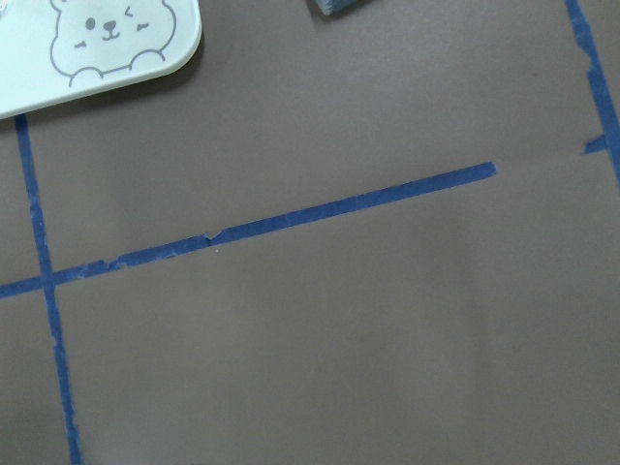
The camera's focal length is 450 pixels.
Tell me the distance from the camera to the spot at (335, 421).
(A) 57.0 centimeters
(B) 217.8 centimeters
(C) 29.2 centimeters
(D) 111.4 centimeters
(C) 29.2 centimeters
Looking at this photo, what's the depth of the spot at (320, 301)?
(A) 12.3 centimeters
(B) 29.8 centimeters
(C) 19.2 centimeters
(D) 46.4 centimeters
(B) 29.8 centimeters
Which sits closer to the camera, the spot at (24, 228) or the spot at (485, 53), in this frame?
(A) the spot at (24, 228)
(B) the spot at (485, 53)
(B) the spot at (485, 53)
